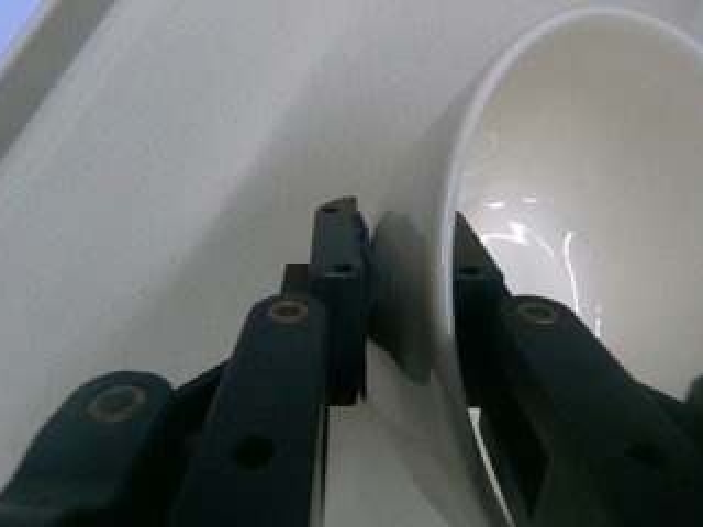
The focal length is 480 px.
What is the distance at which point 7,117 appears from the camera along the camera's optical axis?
0.12 meters

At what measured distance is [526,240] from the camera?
166mm

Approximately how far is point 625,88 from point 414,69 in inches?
2.45

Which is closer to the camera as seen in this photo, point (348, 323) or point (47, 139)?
point (348, 323)

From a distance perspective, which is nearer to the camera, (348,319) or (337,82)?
(348,319)

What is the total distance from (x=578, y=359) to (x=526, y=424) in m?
0.01

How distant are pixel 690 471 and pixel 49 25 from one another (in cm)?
15.4

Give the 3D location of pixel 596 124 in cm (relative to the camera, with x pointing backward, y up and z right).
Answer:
(-13.7, 4.0, 7.1)

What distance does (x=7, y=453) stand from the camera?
12.2cm

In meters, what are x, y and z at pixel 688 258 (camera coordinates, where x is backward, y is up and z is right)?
(-0.150, 0.002, 0.107)

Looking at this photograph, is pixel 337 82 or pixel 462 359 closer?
pixel 462 359

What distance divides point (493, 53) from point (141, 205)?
125mm

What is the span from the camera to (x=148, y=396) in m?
0.06

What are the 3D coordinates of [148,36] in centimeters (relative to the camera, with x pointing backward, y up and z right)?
(-13.4, 6.5, -5.8)

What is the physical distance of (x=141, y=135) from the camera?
0.436 feet

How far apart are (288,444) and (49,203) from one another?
0.362 ft

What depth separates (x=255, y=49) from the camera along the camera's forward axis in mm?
142

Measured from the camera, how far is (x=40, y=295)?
0.12m

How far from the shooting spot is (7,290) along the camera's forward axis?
12.3 cm

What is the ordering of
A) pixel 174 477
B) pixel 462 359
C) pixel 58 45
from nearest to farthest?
1. pixel 174 477
2. pixel 462 359
3. pixel 58 45

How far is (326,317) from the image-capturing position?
0.08m

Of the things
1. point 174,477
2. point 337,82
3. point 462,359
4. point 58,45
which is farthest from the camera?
point 337,82

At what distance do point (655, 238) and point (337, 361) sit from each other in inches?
5.00
